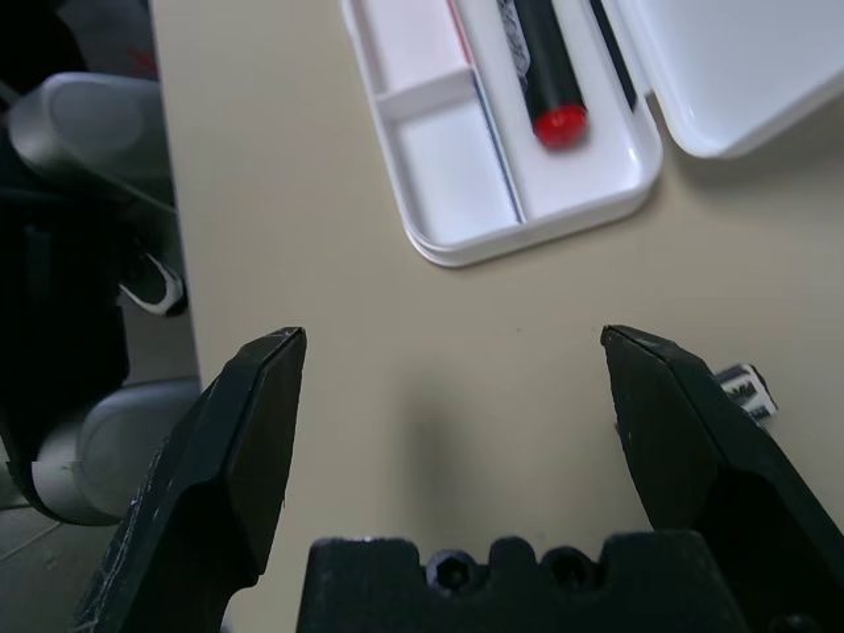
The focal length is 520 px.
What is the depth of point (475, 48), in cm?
19.0
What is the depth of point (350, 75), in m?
0.203
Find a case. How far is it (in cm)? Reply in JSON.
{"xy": [733, 69], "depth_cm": 14.4}
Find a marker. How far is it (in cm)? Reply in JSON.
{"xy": [555, 104], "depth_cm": 17.1}
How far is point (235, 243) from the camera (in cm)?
19.8
